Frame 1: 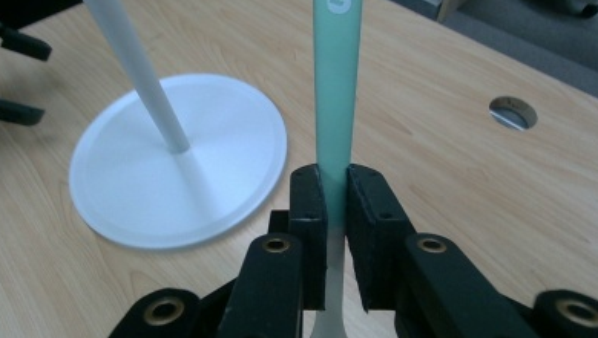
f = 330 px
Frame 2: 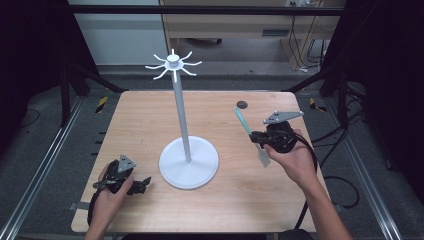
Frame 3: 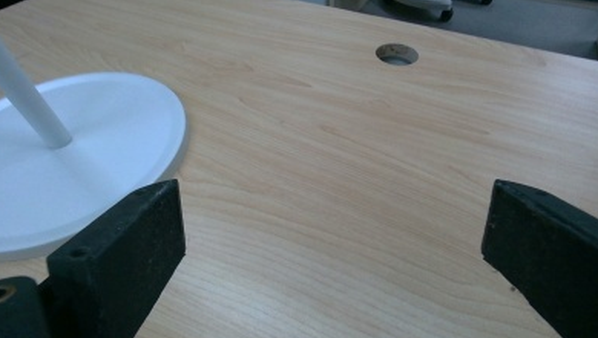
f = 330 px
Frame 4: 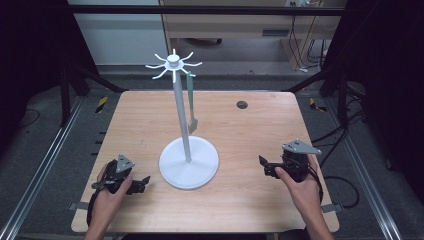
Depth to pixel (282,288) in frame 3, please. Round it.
Around 21 cm.
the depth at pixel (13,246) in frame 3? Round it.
About 22 cm from the camera.
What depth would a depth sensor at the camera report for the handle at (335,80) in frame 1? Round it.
Estimated at 8 cm.
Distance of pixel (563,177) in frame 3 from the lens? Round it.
About 26 cm.
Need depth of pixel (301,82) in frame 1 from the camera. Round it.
It's about 39 cm away.
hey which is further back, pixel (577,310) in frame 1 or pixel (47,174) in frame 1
pixel (47,174) in frame 1
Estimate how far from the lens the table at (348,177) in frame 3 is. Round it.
About 26 cm from the camera.
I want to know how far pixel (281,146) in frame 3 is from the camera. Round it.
I'd say 29 cm.
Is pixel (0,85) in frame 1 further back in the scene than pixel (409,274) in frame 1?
Yes.
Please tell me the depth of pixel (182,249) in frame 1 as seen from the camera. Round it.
28 cm or so.
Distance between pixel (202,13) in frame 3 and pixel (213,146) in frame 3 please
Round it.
Estimated: 28 cm.
